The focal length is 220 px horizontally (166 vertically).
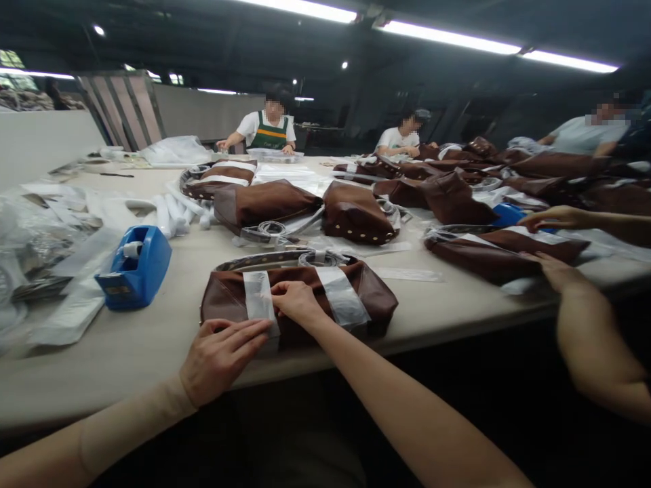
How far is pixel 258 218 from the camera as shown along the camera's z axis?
57.4cm

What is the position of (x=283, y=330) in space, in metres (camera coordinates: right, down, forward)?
(-0.065, 0.178, 0.330)

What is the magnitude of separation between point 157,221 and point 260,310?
1.495 ft

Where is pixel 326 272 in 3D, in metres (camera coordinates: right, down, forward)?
(0.000, 0.074, 0.431)

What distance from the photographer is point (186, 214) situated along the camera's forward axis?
1.999 feet

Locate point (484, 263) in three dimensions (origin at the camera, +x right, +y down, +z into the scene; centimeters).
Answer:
(36.4, 6.2, 59.1)

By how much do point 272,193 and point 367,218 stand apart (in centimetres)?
28.8

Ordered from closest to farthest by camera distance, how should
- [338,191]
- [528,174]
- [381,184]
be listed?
[338,191] < [381,184] < [528,174]

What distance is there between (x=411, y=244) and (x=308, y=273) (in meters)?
0.441

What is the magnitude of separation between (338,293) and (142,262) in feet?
1.223

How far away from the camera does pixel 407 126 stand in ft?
7.253

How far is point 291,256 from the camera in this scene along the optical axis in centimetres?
52.3

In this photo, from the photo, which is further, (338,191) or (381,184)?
(381,184)

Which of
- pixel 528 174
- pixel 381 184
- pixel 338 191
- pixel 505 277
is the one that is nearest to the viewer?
pixel 505 277

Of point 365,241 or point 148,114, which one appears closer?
point 365,241

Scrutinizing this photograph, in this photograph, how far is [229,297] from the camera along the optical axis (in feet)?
1.123

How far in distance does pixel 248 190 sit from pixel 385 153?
1.898 m

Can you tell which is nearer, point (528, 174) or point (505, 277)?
point (505, 277)

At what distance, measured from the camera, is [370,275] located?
0.462 metres

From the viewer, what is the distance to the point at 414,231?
834 mm

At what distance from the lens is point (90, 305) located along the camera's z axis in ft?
0.985

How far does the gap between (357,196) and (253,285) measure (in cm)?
50.7

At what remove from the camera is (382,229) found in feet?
2.104
